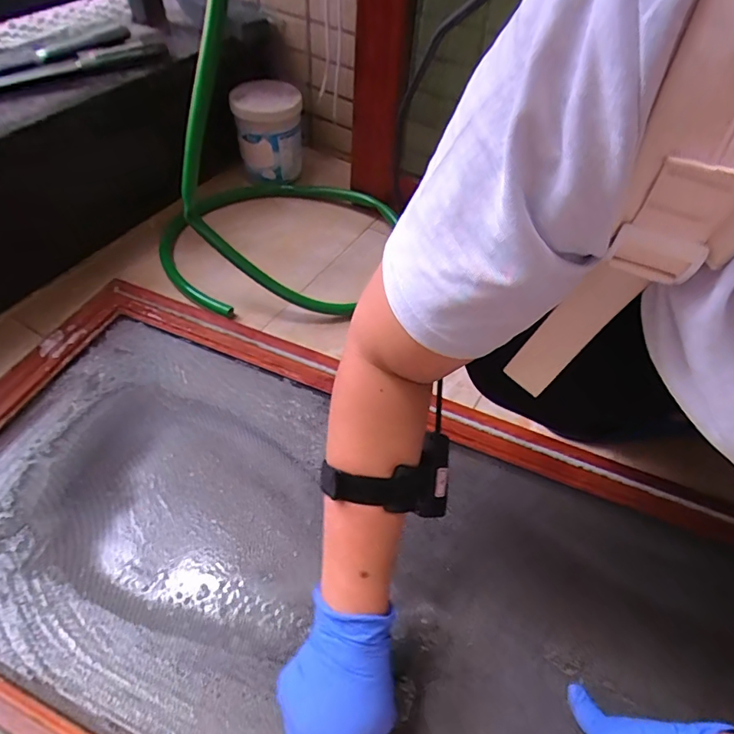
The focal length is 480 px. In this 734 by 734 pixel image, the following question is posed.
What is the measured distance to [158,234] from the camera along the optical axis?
2.650 ft

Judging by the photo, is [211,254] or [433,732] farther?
[211,254]

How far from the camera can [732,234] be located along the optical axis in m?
0.166

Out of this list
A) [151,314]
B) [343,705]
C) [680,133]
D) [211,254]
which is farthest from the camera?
[211,254]

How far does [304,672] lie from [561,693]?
0.240 metres

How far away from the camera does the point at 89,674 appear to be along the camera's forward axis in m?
0.412

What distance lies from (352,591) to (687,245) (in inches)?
11.64

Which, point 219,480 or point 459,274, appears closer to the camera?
point 459,274

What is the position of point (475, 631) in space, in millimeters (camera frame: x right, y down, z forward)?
(101, 247, 447)

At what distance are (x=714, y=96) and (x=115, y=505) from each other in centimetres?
56.9

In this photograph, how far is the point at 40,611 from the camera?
443mm

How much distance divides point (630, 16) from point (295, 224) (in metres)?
0.727

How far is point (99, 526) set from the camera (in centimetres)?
49.6

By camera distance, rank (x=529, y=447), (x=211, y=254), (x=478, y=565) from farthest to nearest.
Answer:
(x=211, y=254), (x=529, y=447), (x=478, y=565)

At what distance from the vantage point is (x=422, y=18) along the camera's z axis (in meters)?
0.663

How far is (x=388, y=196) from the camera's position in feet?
2.709

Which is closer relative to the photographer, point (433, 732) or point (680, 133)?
point (680, 133)

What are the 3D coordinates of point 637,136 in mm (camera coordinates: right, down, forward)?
(85, -73, 151)

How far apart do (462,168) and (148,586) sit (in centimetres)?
46.5

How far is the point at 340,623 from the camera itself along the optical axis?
344mm

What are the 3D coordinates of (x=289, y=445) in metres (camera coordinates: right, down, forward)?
(-0.090, 0.091, 0.558)

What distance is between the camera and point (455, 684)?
422mm

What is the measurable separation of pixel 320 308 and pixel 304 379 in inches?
4.96
